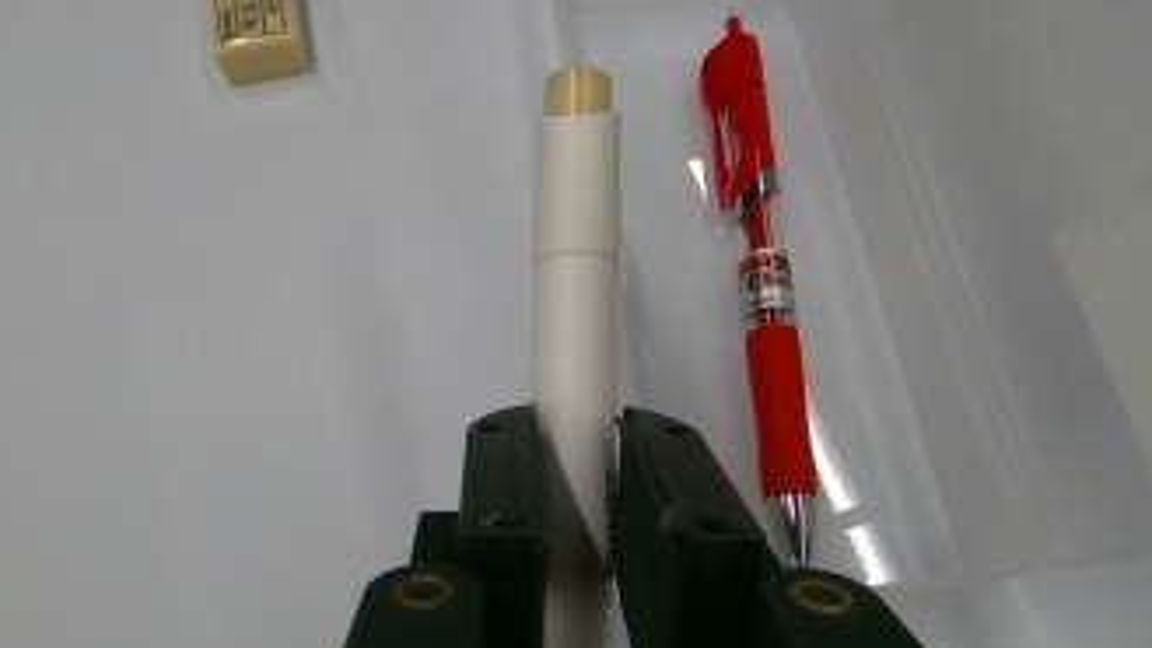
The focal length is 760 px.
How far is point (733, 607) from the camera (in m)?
0.072
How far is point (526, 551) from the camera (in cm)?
7.2
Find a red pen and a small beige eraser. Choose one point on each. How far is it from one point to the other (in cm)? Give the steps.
Red pen: at (733, 99), depth ≈ 19.1 cm
Small beige eraser: at (260, 54), depth ≈ 20.2 cm
Offset in the image plane ≈ 12.4 cm
Depth offset = 20.2 - 19.1 = 1.1 cm
Total distance = √(offset in the image plane² + depth offset²) = √(12.4² + 1.1²) = 12.4 cm
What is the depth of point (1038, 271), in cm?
18.4
